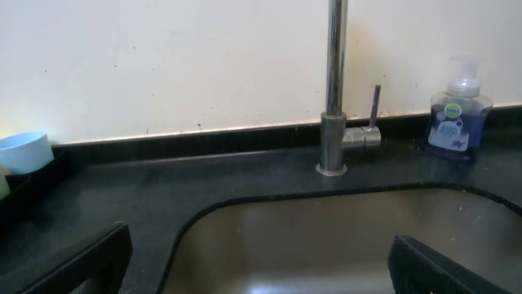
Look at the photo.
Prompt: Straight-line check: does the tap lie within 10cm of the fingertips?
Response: No

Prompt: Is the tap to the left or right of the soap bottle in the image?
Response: Left

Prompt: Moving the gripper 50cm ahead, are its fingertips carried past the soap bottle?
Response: Yes

